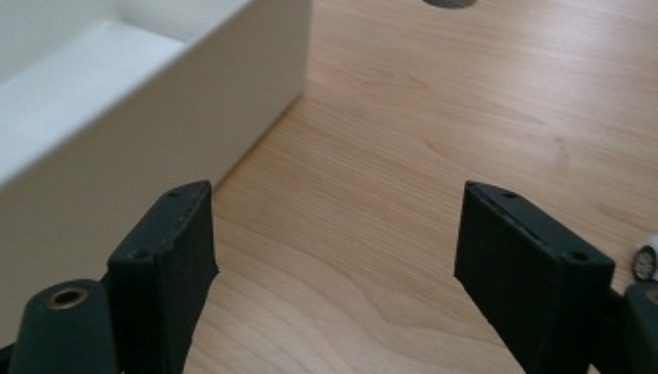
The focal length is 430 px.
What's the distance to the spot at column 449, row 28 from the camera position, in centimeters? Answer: 33.4 centimetres
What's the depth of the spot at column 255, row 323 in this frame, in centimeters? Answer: 17.6 centimetres
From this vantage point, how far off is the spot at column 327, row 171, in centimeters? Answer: 23.3 centimetres
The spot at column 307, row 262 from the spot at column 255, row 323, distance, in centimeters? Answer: 3.6 centimetres
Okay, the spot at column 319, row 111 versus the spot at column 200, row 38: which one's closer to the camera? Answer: the spot at column 200, row 38
